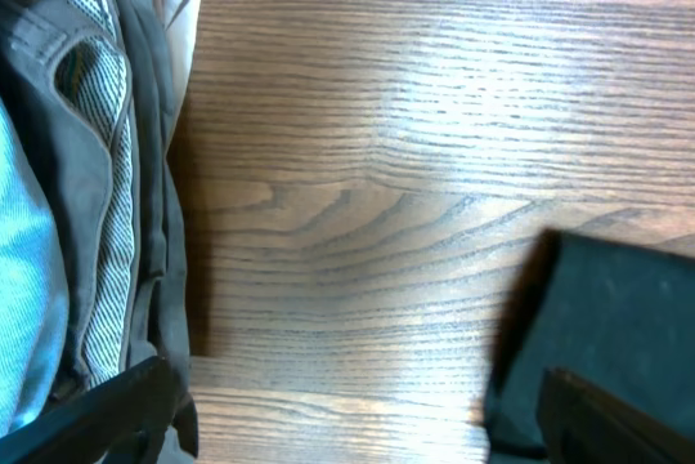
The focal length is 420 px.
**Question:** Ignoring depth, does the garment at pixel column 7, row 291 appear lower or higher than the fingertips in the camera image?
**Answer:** In the camera image, the garment at pixel column 7, row 291 appears higher than the fingertips.

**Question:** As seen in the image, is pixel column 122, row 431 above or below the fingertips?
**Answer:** Pixel column 122, row 431 appears below the fingertips in the image.

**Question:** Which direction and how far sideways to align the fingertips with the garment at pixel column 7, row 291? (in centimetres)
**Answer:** That's 11.2 centimetres left.

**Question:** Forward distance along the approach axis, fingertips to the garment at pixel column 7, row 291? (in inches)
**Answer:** Estimated 1.5 inches.

